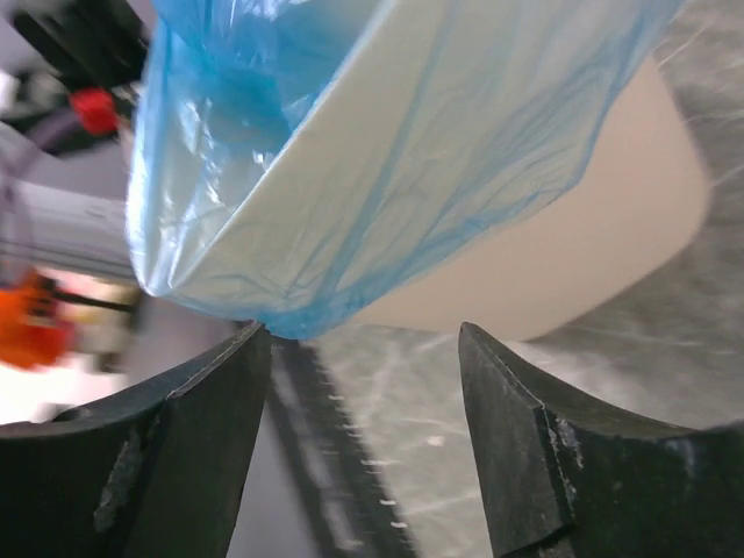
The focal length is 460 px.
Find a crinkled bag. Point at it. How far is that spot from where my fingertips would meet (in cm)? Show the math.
Where the fingertips would meet: pixel (364, 333), depth ≈ 14.9 cm
Crinkled bag: pixel (329, 144), depth ≈ 11.7 cm
Ahead = object depth − fingertip depth = 11.7 − 14.9 = -3.2 cm
Right of the fingertips ≈ -0.8 cm
Down from the fingertips ≈ -5.2 cm
Distance = √(ahead² + right² + down²) = √((-3.2)² + (-0.8)² + (-5.2)²) = 6.2 cm
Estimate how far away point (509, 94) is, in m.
0.123
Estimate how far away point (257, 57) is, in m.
0.192
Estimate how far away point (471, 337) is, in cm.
13.5
